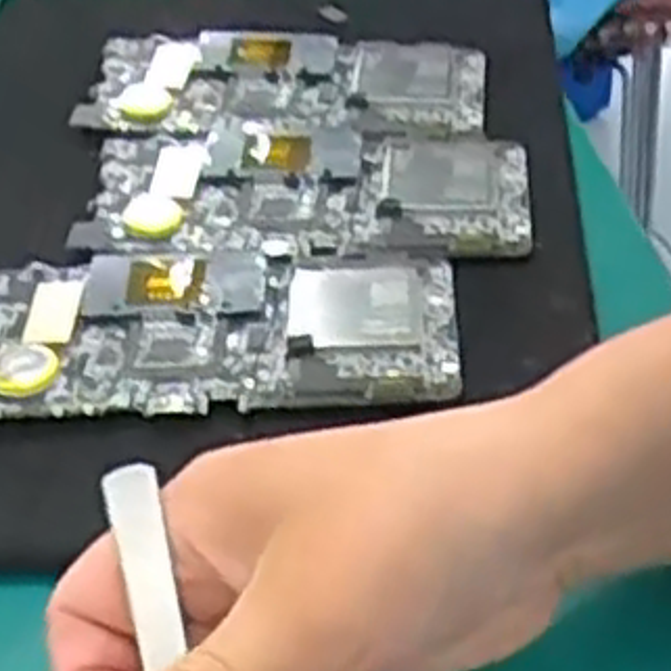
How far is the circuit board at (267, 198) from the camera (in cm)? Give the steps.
Edge pixels: (101, 186), (530, 192)
Actual span ≈ 15.7 cm
Span in the image = √((530 - 101)² + (192 - 186)²) = 429 px
Focal length ≈ 1320 px
Distance = focal length × actual span / span in the image = 1320 × 15.7 / 429 = 48.3 cm
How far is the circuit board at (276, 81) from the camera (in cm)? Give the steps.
Edge pixels: (93, 84), (485, 81)
Actual span ≈ 15.9 cm
Span in the image = √((485 - 93)² + (84 - 81)²) = 392 px
Distance = focal length × actual span / span in the image = 1320 × 15.9 / 392 = 53.5 cm
